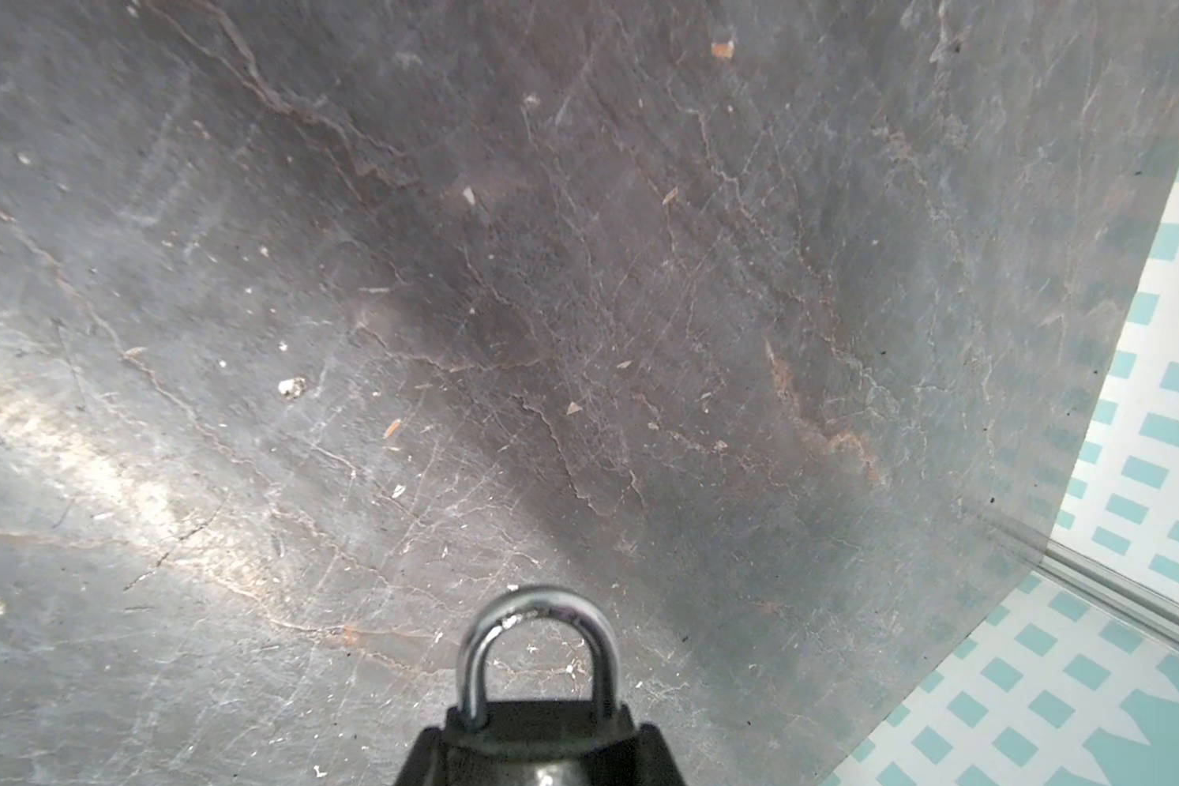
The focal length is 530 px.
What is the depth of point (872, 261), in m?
0.238
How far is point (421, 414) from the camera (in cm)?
16.6
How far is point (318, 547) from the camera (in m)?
0.169
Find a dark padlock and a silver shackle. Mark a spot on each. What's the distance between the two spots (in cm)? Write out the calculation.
Dark padlock: pixel (539, 758), depth ≈ 8.1 cm
Silver shackle: pixel (539, 600), depth ≈ 8.3 cm
Gap in the image plane ≈ 2.2 cm
Depth gap = 8.3 - 8.1 = 0.2 cm
Distance = sqrt(gap in the image plane^2 + depth gap^2) = sqrt(2.2^2 + 0.2^2) = 2.2 cm
